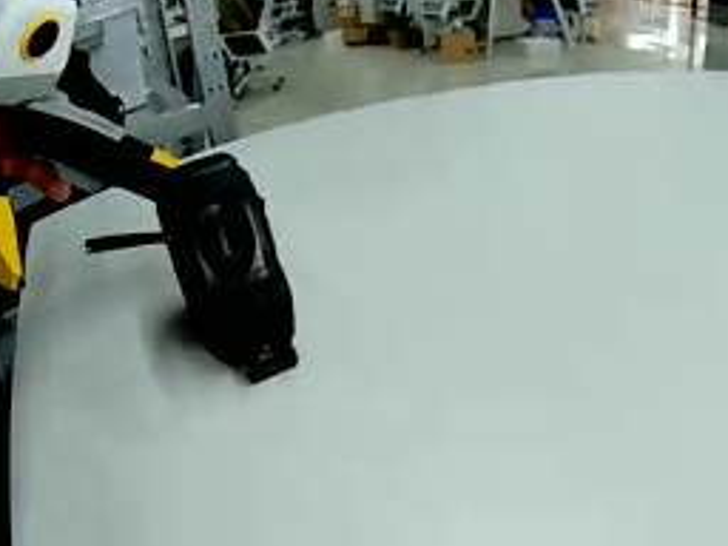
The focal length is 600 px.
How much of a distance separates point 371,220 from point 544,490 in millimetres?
223

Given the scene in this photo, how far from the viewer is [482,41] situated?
167.12 inches

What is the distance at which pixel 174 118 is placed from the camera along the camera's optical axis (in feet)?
3.74

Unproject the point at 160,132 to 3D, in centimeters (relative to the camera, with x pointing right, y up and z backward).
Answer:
(-40.7, 30.0, -115.8)

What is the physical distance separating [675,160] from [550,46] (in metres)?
4.49

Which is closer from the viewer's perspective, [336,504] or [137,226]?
[336,504]

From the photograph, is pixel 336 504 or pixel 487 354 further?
pixel 487 354

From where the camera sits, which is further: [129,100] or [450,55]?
[450,55]

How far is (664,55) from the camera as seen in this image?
414.9 centimetres

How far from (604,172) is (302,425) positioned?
0.30 m

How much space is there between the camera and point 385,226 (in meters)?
0.37

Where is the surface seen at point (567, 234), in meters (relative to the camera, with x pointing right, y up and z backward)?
(0.117, 0.026, -0.338)

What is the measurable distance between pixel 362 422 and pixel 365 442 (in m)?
0.01

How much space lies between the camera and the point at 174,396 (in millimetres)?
260

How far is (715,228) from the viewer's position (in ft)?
1.10

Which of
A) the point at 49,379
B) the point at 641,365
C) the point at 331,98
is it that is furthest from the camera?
the point at 331,98

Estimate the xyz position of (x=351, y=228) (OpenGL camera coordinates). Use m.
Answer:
(-0.008, 0.027, -0.372)

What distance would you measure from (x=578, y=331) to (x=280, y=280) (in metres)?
0.14

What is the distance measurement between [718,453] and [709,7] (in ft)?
20.24

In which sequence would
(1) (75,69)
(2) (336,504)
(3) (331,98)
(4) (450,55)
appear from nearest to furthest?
(2) (336,504), (1) (75,69), (3) (331,98), (4) (450,55)

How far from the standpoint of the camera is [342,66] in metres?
4.22

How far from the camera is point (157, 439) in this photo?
0.779 ft

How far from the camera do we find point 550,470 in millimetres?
196
